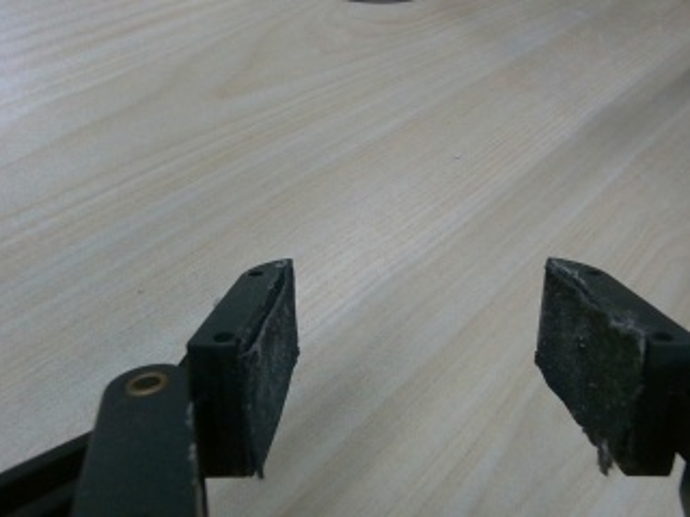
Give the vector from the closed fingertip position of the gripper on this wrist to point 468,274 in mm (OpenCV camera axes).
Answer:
(29, -1, 64)

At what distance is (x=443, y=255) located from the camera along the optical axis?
0.18 m

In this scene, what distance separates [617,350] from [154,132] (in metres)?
0.17

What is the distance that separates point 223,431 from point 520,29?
0.28 metres

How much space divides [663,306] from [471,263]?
3.34 inches

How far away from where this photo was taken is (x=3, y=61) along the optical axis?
0.622 ft

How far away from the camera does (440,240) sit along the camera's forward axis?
0.18m

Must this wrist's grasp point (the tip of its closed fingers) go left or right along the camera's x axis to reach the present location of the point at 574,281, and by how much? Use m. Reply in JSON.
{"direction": "right", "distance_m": 0.025}

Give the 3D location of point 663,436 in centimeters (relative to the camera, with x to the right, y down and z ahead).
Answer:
(4.9, 2.8, 6.8)

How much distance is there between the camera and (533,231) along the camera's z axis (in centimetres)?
19.2

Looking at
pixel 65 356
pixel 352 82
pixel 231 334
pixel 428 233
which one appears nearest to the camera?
pixel 231 334

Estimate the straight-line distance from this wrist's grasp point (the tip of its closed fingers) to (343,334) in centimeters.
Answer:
5.1

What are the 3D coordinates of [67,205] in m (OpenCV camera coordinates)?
(-0.092, -0.018, 0.164)

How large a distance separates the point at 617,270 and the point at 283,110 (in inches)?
6.19

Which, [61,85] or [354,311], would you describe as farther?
[61,85]

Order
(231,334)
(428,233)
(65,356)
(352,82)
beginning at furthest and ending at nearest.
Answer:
(352,82)
(428,233)
(65,356)
(231,334)

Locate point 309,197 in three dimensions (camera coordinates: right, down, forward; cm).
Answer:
(-1.3, -2.4, 18.1)

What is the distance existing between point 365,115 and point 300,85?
0.03 metres

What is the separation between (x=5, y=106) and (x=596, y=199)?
0.24 metres

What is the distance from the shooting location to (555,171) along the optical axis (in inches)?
8.34

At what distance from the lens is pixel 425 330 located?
162mm

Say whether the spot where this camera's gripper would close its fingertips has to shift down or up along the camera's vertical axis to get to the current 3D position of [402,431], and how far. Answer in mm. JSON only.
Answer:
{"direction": "down", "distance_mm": 46}

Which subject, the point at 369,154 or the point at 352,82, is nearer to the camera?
the point at 369,154

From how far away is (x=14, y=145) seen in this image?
172 millimetres

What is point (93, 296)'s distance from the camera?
0.15 m

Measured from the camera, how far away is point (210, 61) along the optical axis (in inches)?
8.22

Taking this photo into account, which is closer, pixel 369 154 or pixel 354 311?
pixel 354 311
